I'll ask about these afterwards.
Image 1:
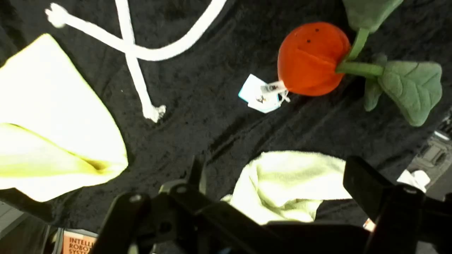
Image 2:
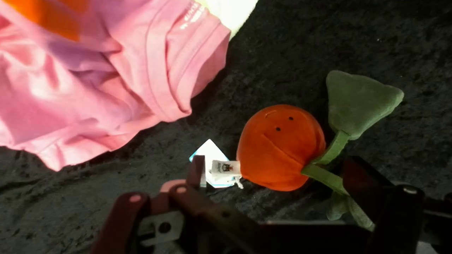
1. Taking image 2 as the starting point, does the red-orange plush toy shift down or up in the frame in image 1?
Up.
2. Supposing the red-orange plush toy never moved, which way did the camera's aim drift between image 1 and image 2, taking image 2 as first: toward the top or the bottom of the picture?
The bottom.
